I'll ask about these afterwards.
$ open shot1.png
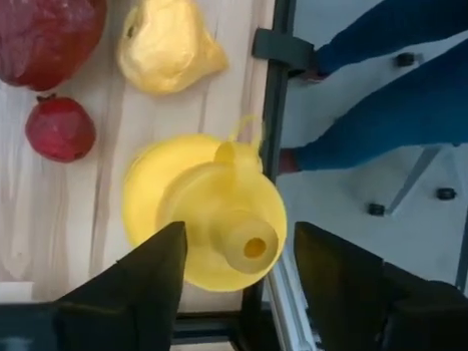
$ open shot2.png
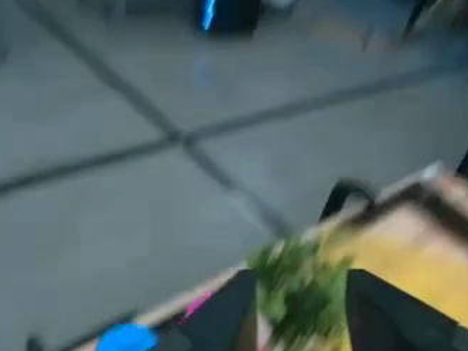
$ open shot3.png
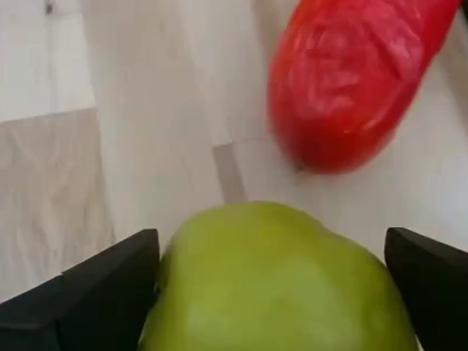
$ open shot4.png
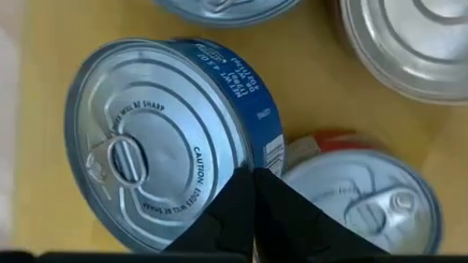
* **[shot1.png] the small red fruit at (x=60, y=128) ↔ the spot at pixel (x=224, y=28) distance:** 17 centimetres
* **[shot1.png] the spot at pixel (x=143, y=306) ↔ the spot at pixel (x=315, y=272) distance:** 5 centimetres
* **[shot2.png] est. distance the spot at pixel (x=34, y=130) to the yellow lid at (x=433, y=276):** 222 centimetres
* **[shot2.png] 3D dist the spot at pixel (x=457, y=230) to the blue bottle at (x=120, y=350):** 72 centimetres
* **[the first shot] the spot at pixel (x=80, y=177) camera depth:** 26 centimetres
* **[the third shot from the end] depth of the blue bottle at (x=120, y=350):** 34 centimetres
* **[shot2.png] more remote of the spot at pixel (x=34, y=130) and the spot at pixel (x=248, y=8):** the spot at pixel (x=248, y=8)
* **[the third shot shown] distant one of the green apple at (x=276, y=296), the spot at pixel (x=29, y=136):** the spot at pixel (x=29, y=136)
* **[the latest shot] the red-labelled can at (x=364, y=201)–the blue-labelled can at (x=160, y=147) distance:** 10 centimetres
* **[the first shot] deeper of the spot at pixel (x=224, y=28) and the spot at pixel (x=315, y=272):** the spot at pixel (x=224, y=28)
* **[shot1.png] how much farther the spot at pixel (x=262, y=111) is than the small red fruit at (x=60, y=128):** 9 centimetres
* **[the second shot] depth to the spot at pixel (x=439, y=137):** 308 centimetres
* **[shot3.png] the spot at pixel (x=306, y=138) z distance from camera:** 13 centimetres
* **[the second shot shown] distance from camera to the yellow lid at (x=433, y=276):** 69 centimetres
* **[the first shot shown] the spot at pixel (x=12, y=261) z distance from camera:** 25 centimetres
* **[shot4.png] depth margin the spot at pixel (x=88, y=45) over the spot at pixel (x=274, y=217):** 10 centimetres
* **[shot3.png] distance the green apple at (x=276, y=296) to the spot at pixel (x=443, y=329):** 4 centimetres
